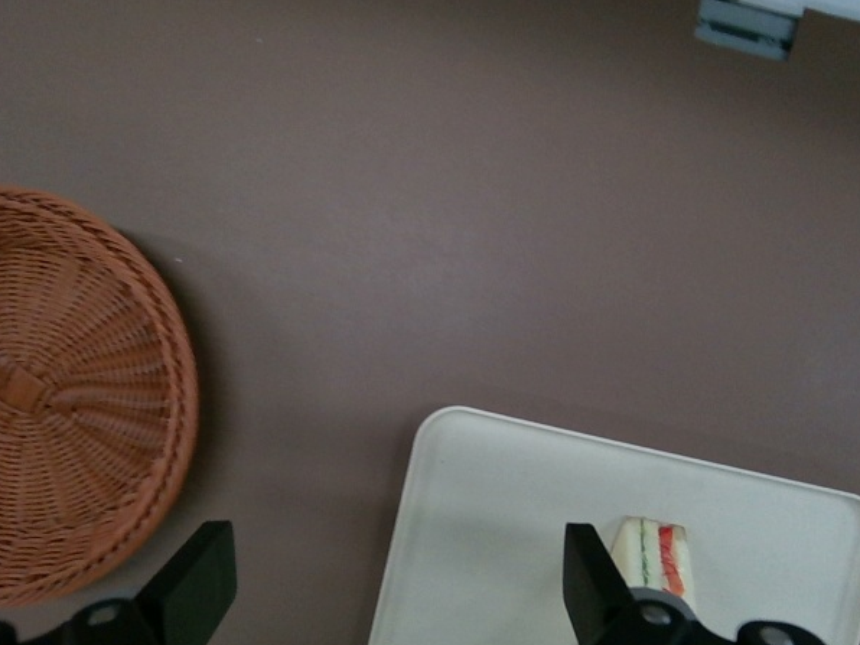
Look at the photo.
Q: How much reach is still needed along the approach axis to get level with the round reddish-brown wicker basket located at (87, 361)?
Options: 26 centimetres | 37 centimetres
A: 26 centimetres
Q: The round reddish-brown wicker basket located at (87, 361) — how much sideways and how much up or down to line up?
Options: 26 centimetres left, then 0 centimetres up | 26 centimetres right, then 0 centimetres up
A: 26 centimetres left, then 0 centimetres up
